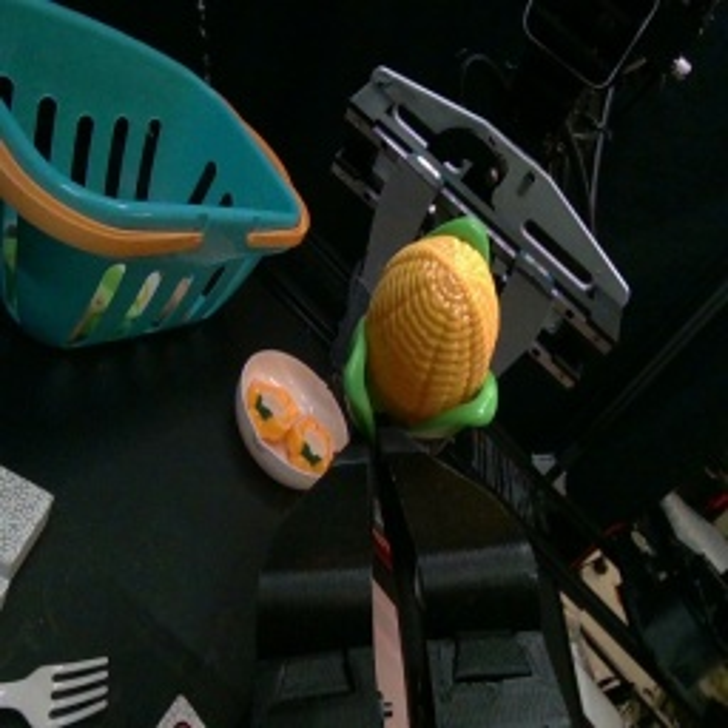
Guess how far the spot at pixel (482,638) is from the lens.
That's 70 mm.

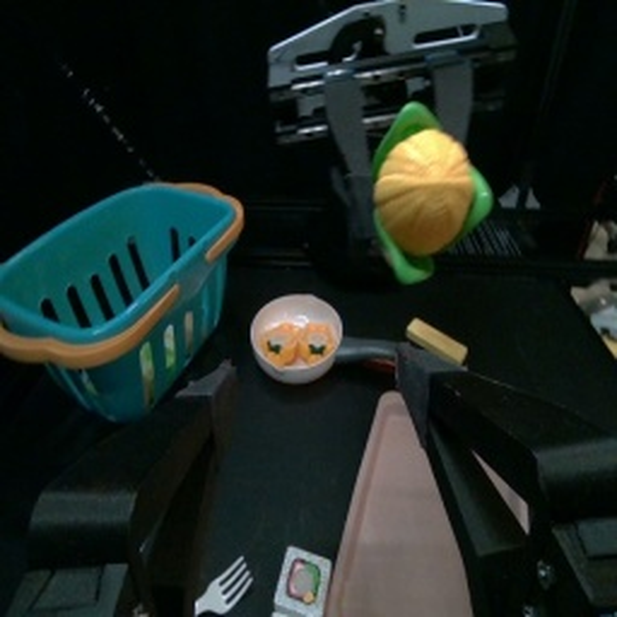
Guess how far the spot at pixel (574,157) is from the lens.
That's 682 mm.

